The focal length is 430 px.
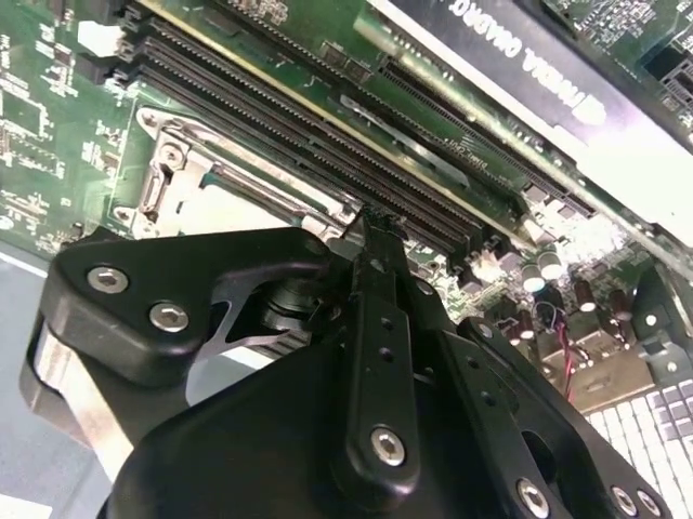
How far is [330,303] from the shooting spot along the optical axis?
11.3 centimetres

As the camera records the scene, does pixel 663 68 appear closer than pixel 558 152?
No

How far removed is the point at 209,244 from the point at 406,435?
54 mm

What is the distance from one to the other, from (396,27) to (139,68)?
10.9 cm

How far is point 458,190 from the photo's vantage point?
126 millimetres

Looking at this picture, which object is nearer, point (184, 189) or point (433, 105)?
point (433, 105)

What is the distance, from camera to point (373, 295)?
9.8 cm

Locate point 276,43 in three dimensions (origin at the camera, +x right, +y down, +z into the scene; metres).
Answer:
(-0.020, -0.063, 0.126)

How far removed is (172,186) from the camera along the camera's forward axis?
0.168 metres

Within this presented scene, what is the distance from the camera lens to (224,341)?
0.097 metres

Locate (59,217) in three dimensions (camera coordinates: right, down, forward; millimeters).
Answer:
(-135, -19, 201)

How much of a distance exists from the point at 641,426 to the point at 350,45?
0.566 feet

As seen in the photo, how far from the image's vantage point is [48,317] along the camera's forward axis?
0.069 m

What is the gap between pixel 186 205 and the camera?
17.3 cm

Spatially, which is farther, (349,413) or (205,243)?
(205,243)

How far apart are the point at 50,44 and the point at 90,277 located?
0.388ft

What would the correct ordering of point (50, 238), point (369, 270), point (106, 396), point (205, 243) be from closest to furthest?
point (106, 396) → point (205, 243) → point (369, 270) → point (50, 238)

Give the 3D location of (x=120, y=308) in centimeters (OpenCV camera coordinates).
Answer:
(-3.5, 0.8, 6.7)

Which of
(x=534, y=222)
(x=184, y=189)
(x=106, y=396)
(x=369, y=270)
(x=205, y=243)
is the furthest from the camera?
(x=184, y=189)

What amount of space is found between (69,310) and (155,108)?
10.8cm

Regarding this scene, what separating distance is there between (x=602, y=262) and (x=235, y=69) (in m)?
0.155

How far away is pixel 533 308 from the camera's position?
195mm

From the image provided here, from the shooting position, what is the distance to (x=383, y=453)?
6.1cm
